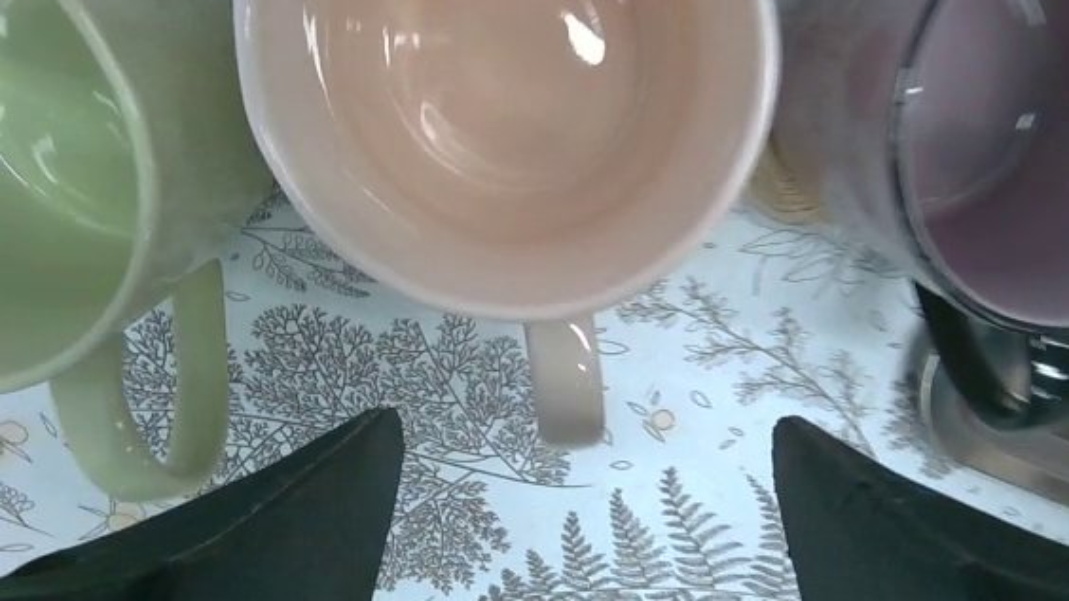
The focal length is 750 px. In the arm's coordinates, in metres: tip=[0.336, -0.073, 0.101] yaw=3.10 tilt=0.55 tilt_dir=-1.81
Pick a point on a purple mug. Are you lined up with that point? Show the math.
Purple mug: at (996, 107)
Where the gripper would land: (555, 306)
Offset right in the picture ≈ 0.127 m
Offset up in the picture ≈ 0.059 m
Picture right, in the arm's axes = (cos(yaw), sin(yaw)) = (cos(3.10), sin(3.10)) = (-0.999, 0.042)
Picture up, in the arm's axes = (-sin(yaw), cos(yaw)) = (-0.042, -0.999)
Move = offset right × picture right + offset up × picture up = 0.127 × (-0.999, 0.042) + 0.059 × (-0.042, -0.999) = (-0.129, -0.054) m
Target = tip + move = (0.336, -0.073) + (-0.129, -0.054) = (0.207, -0.127) m
Distance to move = √((-0.129)² + (-0.054)²) = 0.140 m
Lined up (within 0.02 m)? 0.140 ≥ 0.02, so no
